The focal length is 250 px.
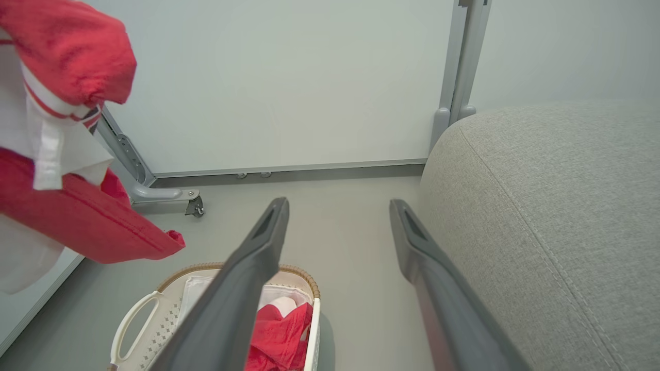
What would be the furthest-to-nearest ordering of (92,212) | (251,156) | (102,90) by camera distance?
(251,156) → (92,212) → (102,90)

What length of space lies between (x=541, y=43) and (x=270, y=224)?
77.1 centimetres

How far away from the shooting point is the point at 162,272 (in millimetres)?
639

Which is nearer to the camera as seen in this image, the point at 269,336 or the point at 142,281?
the point at 269,336

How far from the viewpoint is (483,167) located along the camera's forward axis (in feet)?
1.064

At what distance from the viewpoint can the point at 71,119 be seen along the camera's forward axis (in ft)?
0.485

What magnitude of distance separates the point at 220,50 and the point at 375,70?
384mm

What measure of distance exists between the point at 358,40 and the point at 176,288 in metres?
0.643

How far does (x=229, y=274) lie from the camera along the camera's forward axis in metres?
0.072

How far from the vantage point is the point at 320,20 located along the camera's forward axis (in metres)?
0.564

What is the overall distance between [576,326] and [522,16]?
0.638 meters

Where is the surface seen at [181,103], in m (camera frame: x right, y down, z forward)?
(-0.419, -0.228, 0.704)

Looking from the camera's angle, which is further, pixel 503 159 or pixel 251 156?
pixel 251 156

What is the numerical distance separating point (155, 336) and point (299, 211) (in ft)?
1.435

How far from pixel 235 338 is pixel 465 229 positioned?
0.315 meters

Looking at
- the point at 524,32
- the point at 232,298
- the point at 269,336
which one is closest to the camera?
the point at 232,298

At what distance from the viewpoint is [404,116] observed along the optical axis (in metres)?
0.692

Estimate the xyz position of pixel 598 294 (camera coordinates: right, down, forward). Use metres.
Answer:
(0.201, 0.083, 0.178)

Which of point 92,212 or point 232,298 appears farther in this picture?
point 92,212

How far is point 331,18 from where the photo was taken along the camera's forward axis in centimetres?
56.1

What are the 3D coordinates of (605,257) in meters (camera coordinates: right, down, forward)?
(0.220, 0.058, 0.191)

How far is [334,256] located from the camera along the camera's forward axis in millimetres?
621

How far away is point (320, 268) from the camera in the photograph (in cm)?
60.0
